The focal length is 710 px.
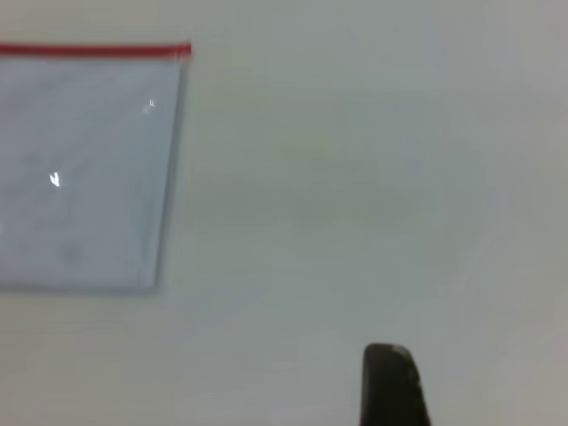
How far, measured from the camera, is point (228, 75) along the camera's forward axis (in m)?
0.621

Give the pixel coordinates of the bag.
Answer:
(39, 164)

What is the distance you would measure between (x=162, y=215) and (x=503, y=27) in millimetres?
342

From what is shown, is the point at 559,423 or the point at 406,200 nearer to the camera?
the point at 559,423

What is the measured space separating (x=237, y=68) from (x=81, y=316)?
0.822 ft

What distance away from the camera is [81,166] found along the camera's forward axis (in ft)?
1.916

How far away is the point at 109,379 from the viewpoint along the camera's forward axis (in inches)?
20.08

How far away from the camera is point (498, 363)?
50.9 cm

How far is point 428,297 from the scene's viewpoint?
530 mm

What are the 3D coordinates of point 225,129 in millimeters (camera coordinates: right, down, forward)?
(-49, -71, 597)

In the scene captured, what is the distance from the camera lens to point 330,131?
0.593 meters

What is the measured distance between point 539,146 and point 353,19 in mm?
198

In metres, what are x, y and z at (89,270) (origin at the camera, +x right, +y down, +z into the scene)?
(-0.149, 0.044, 0.545)

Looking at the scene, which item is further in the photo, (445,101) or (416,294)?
(445,101)

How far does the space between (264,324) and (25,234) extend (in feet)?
0.666

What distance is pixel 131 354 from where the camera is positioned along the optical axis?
517 mm

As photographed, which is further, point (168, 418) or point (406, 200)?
point (406, 200)

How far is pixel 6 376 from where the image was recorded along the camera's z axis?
0.513m
